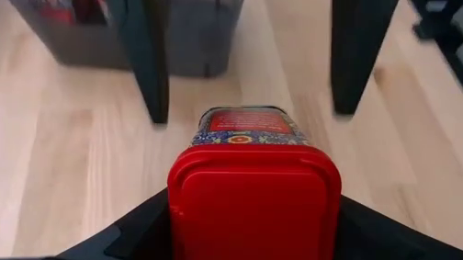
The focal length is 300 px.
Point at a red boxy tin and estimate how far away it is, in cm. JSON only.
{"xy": [254, 181], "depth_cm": 7.7}
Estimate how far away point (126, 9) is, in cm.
9.7
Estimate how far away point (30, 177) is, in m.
0.240
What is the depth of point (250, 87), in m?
0.294
